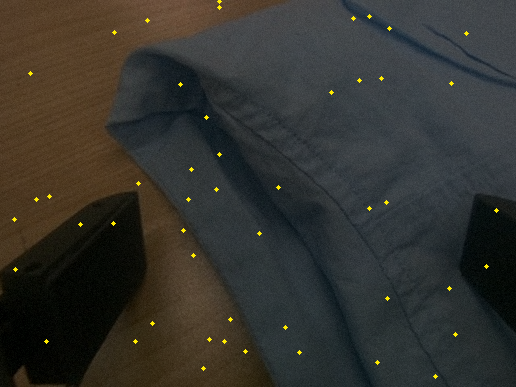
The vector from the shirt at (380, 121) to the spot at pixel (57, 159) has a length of 103 millimeters.
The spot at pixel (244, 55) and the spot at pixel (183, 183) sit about 39 millimeters from each other.
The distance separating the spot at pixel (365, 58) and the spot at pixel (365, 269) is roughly 65 millimeters.
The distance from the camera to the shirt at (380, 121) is 100 millimeters.
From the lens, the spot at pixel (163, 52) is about 92 millimeters away.
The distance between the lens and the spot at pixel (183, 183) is 100 millimeters.
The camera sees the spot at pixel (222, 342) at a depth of 92 millimeters.
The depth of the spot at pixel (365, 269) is 83 millimeters.
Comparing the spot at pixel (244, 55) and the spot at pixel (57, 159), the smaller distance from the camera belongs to the spot at pixel (244, 55).
